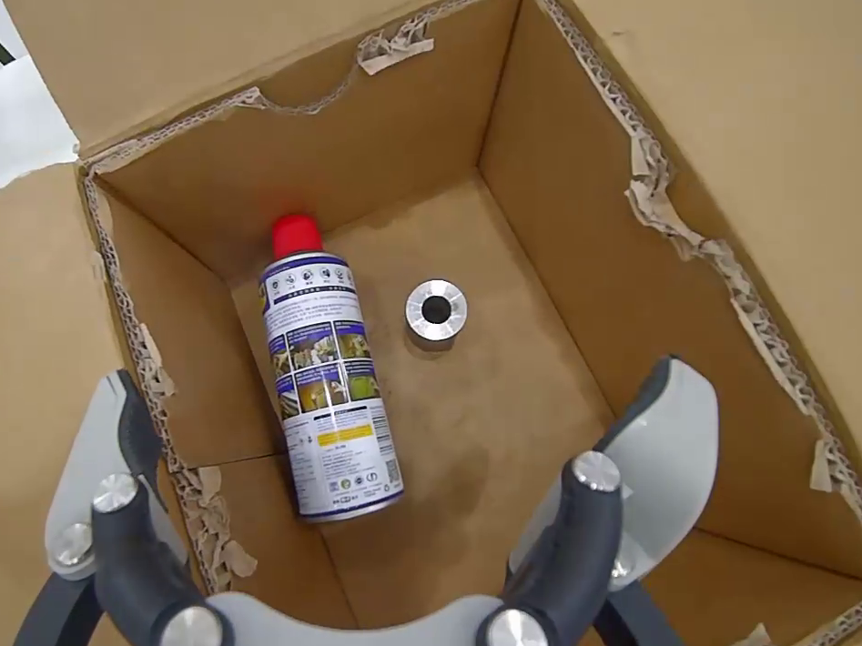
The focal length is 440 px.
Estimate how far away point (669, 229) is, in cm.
17.3
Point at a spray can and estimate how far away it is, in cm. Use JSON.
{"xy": [329, 375], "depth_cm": 25.2}
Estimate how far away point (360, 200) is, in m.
0.313
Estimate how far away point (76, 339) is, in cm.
17.1
